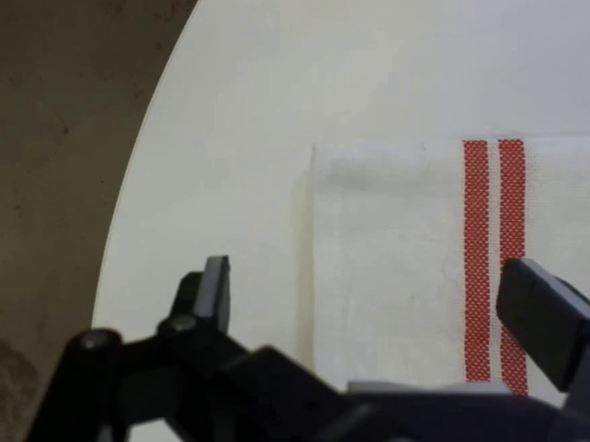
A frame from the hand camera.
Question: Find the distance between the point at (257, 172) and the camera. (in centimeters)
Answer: 25.3 cm.

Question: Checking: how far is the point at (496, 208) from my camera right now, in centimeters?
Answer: 22.8 cm.

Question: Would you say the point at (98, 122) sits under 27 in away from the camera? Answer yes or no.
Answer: No.

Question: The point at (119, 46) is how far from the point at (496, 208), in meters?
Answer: 1.100 m.

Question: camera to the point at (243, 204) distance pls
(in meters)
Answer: 0.254 m.

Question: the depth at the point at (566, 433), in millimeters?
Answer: 78 mm.

